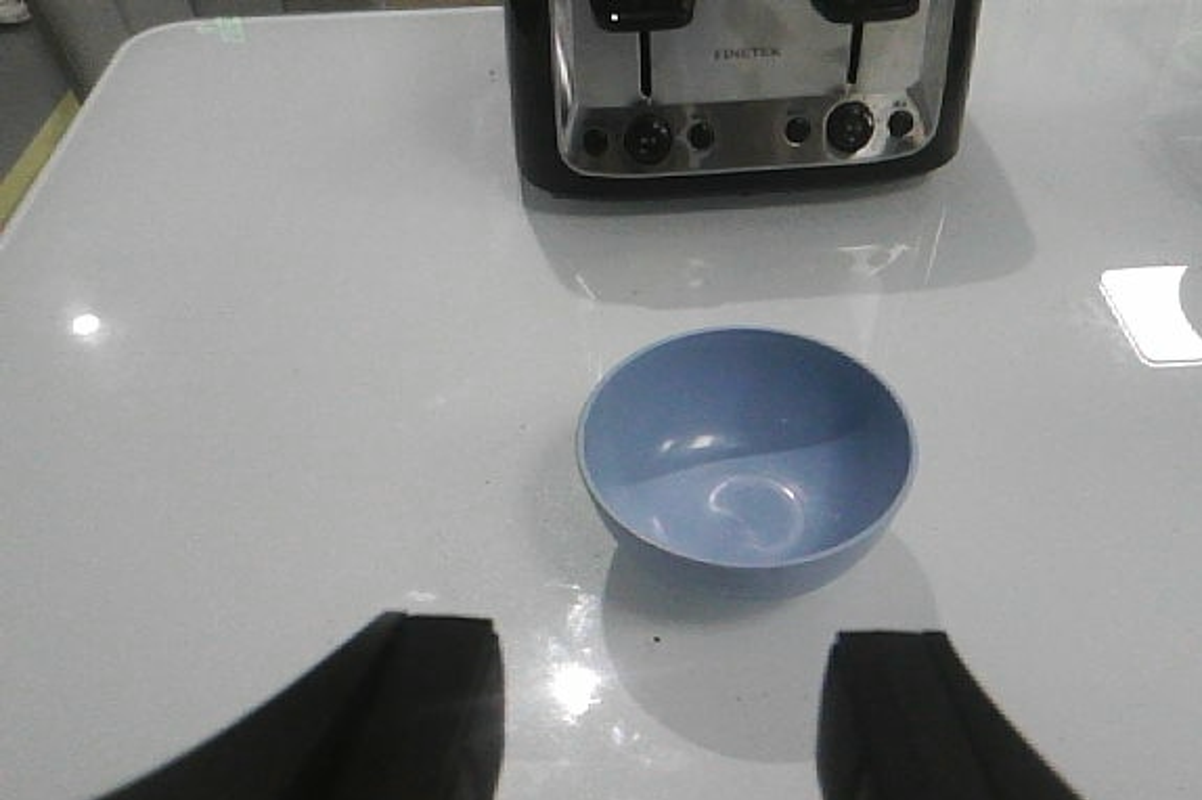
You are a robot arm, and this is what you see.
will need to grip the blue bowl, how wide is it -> ~13.3 cm.
